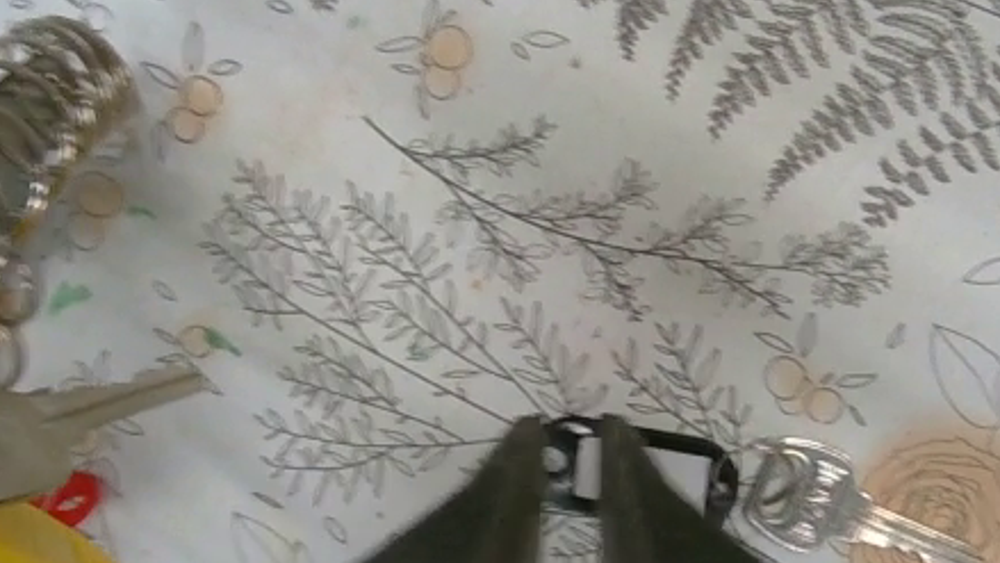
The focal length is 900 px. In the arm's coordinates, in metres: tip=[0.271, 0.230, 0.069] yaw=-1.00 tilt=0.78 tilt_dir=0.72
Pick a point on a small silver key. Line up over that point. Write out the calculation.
Small silver key: at (12, 436)
Where the gripper would land: (608, 378)
Error right in the picture: about -0.081 m
Error up in the picture: about 0.003 m
Picture right, in the arm's axes = (cos(yaw), sin(yaw)) = (cos(-1.00), sin(-1.00)) = (0.540, -0.841)
Picture up, in the arm's axes = (-sin(yaw), cos(yaw)) = (0.841, 0.540)
Move = error right * picture right + error up * picture up = -0.081 * (0.540, -0.841) + 0.003 * (0.841, 0.540) = (-0.041, 0.070) m
New position = tip + move = (0.271, 0.230) + (-0.041, 0.070) = (0.230, 0.300) m
Length of the move = sqrt((-0.041)^2 + 0.070^2) = 0.081 m
Already lined up (within 0.02 m)? 0.081 >= 0.02, so no
